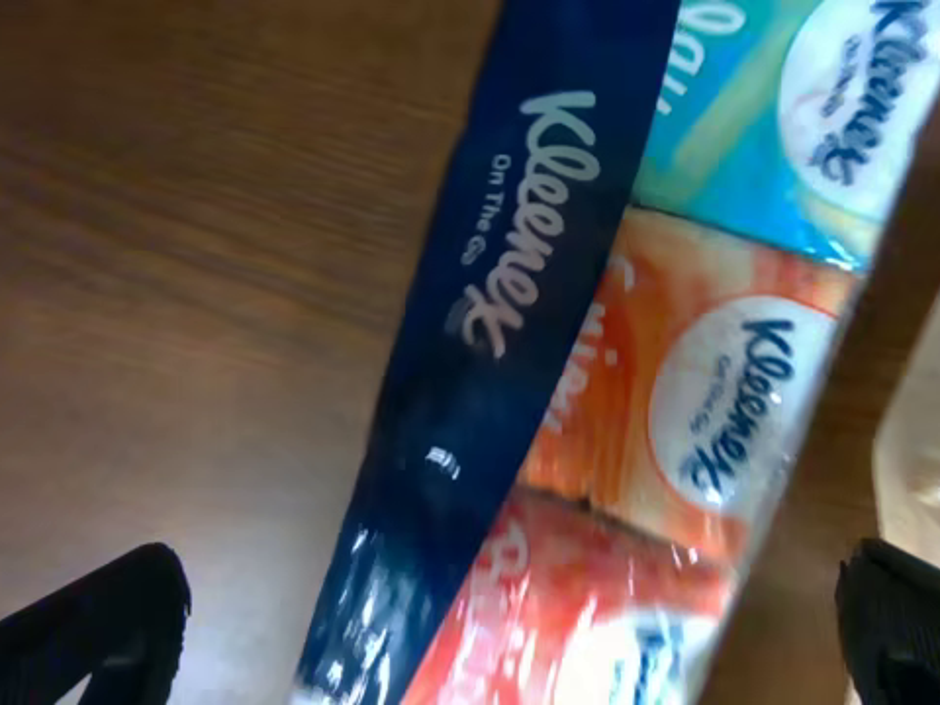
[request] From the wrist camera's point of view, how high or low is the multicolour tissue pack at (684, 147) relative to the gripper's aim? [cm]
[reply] up 5.7
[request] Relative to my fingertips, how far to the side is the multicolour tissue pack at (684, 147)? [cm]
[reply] right 2.5
